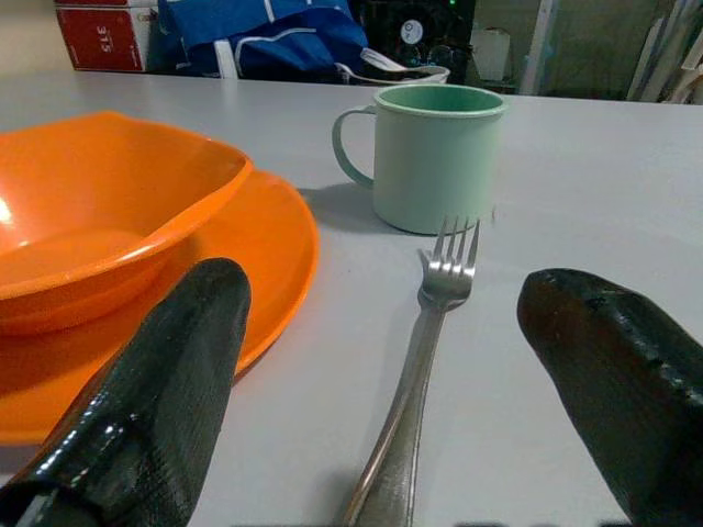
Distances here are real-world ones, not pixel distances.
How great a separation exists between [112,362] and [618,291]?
3.25 inches

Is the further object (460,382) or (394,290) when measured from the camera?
(394,290)

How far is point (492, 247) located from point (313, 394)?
15.1 cm

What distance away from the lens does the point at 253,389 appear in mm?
172

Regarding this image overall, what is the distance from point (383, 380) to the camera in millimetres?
177

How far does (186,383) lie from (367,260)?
0.623 feet

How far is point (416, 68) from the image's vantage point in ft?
2.52

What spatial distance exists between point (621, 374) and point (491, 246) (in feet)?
0.68

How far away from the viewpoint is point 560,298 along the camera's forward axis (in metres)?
0.09

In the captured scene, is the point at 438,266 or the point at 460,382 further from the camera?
the point at 438,266

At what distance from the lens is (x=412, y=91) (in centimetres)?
30.3

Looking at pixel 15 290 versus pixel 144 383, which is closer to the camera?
pixel 144 383

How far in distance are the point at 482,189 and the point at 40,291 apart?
0.23m

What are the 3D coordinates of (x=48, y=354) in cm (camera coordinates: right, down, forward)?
(-12.4, 3.9, 18.2)

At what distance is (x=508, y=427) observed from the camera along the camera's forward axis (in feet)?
0.52

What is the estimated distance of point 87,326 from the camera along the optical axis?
0.645 feet

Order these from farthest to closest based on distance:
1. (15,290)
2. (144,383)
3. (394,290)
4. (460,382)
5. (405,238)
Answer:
(405,238)
(394,290)
(460,382)
(15,290)
(144,383)

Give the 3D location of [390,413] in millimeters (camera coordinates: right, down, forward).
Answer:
(15, 57, 163)

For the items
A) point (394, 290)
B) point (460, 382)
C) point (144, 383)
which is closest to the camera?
point (144, 383)

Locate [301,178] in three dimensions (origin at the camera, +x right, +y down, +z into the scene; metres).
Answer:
(-0.040, -0.065, 0.357)

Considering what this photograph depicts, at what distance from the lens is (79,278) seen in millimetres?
141

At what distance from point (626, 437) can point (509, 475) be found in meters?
0.08

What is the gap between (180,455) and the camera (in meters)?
0.07
